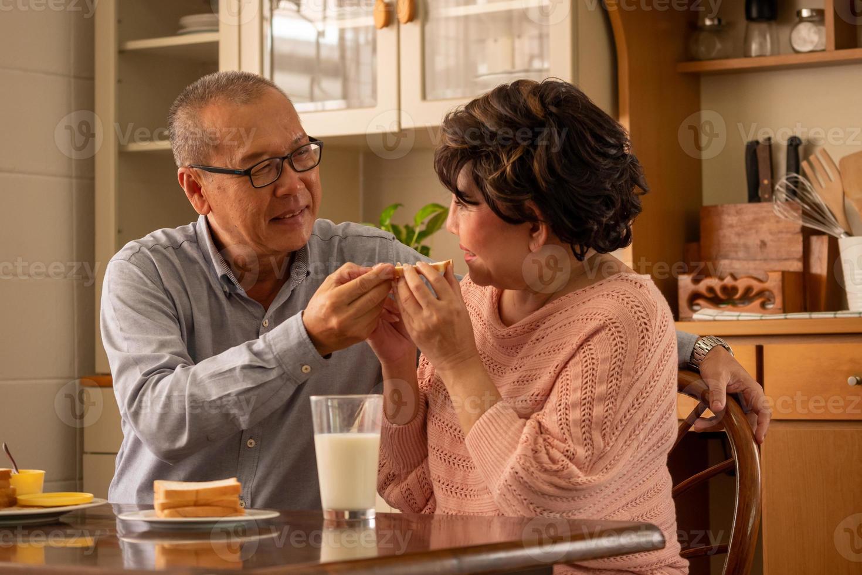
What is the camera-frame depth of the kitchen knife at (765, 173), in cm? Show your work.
Edge pixels: (764, 138), (767, 201)
True size parallel to the image plane ≈ 16.9 cm
Apparent size = √((767 − 764)² + (201 − 138)²) = 63 px
Focal length ≈ 1050 px
Distance from the camera = focal length × true size / apparent size = 1050 × 16.9 / 63 = 281.7 cm
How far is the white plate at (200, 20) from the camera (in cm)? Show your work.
Edge pixels: (179, 20), (218, 20)
True size parallel to the image plane ≈ 11.7 cm
Apparent size = 218 − 179 = 39 px
Distance from the camera = focal length × true size / apparent size = 1050 × 11.7 / 39 = 315.0 cm
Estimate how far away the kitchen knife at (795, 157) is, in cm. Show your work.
Edge pixels: (794, 135), (792, 174)
True size parallel to the image plane ≈ 10.3 cm
Apparent size = √((794 − 792)² + (174 − 135)²) = 39 px
Distance from the camera = focal length × true size / apparent size = 1050 × 10.3 / 39 = 277.3 cm
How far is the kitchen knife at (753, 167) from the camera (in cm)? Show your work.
Edge pixels: (751, 140), (753, 202)
True size parallel to the image plane ≈ 16.8 cm
Apparent size = √((753 − 751)² + (202 − 140)²) = 62 px
Distance from the camera = focal length × true size / apparent size = 1050 × 16.8 / 62 = 284.5 cm
